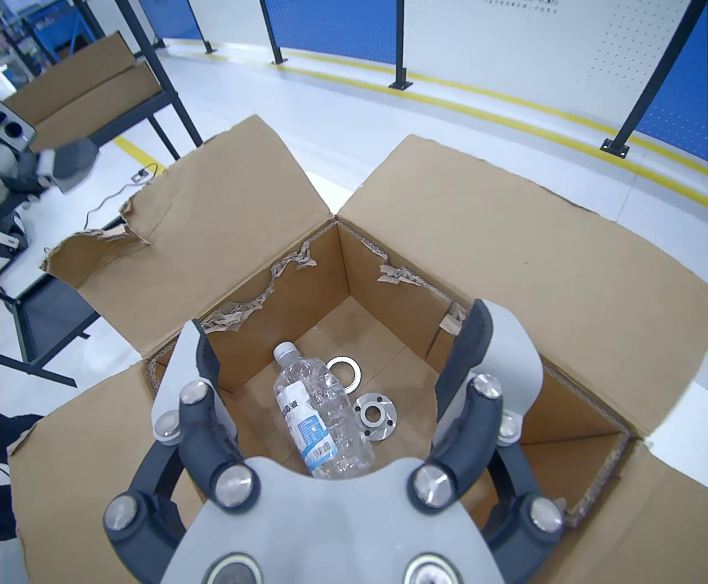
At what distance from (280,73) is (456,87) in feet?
5.227

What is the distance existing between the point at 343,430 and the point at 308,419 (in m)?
0.038

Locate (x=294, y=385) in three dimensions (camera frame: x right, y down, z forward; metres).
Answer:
(-0.059, 0.104, 0.303)

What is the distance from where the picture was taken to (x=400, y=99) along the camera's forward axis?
184.9 centimetres

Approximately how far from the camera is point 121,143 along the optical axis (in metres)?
2.082

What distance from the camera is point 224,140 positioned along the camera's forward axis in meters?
0.250

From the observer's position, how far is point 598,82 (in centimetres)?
124.0

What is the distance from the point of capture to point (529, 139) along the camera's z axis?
1486 mm

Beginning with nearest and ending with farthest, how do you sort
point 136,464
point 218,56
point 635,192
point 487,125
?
point 136,464 → point 635,192 → point 487,125 → point 218,56

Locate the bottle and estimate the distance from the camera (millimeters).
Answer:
[319, 414], 285 millimeters

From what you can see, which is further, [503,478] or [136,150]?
[136,150]

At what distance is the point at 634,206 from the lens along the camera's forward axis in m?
1.187

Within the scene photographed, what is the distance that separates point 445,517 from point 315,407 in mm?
251

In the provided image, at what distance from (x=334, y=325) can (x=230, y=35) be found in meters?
3.554

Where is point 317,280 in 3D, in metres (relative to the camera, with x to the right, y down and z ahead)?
(-0.037, -0.014, 0.328)

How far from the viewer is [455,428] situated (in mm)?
73

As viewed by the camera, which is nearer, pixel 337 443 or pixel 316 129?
pixel 337 443

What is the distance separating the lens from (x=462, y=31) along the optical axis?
146.6cm
